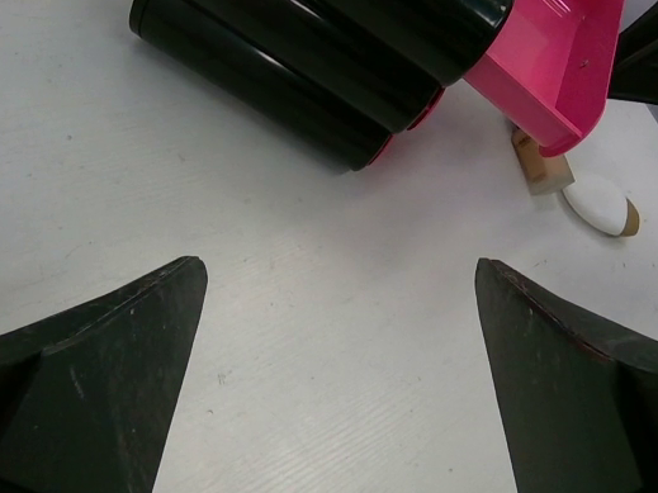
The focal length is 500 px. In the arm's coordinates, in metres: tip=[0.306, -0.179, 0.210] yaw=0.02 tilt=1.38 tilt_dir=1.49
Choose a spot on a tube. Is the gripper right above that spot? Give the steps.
Tube: pixel (600, 208)
Going straight down, the gripper lands at: (205, 369)
Gap right in the image ≈ 0.364 m
Gap up in the image ≈ 0.184 m
Image right, in the arm's axes = (cos(yaw), sin(yaw)) = (cos(0.02), sin(0.02)) = (1.000, 0.020)
Image up, in the arm's axes = (-sin(yaw), cos(yaw)) = (-0.020, 1.000)
Move = gap right * image right + gap up * image up = 0.364 * (1.000, 0.020) + 0.184 * (-0.020, 1.000) = (0.360, 0.191) m
New position = tip + move = (0.306, -0.179) + (0.360, 0.191) = (0.666, 0.012) m
Length of the move = sqrt(0.360^2 + 0.191^2) = 0.408 m
Lined up (within 0.02 m)? 0.408 >= 0.02, so no
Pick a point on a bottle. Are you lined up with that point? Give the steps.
Bottle: pixel (540, 169)
Going straight down, the gripper lands at: (205, 369)
Gap right in the image ≈ 0.286 m
Gap up in the image ≈ 0.207 m
Image right, in the arm's axes = (cos(yaw), sin(yaw)) = (cos(0.02), sin(0.02)) = (1.000, 0.020)
Image up, in the arm's axes = (-sin(yaw), cos(yaw)) = (-0.020, 1.000)
Move = gap right * image right + gap up * image up = 0.286 * (1.000, 0.020) + 0.207 * (-0.020, 1.000) = (0.282, 0.213) m
New position = tip + move = (0.306, -0.179) + (0.282, 0.213) = (0.588, 0.034) m
Length of the move = sqrt(0.282^2 + 0.213^2) = 0.353 m
Lined up (within 0.02 m)? 0.353 >= 0.02, so no
